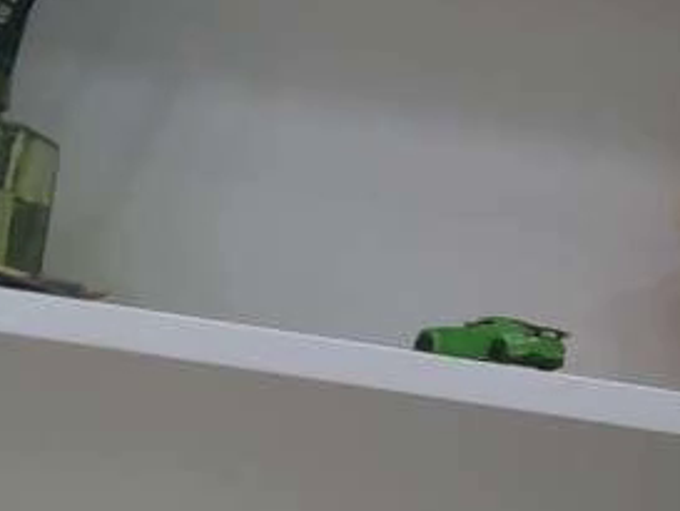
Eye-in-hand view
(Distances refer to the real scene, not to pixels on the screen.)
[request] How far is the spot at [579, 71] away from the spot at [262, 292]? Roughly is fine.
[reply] Straight line: 10 inches.
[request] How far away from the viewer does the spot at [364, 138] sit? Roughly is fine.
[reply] 26 inches or so.
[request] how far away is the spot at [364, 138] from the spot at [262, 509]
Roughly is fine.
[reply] I get 10 inches.
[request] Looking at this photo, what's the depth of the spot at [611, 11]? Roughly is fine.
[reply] I'd estimate 26 inches.
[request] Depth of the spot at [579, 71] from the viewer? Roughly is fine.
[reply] Depth: 26 inches.
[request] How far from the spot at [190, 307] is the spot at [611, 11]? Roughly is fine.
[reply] About 13 inches, straight-line.
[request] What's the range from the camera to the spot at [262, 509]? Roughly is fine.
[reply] The camera is 25 inches from the spot at [262, 509].
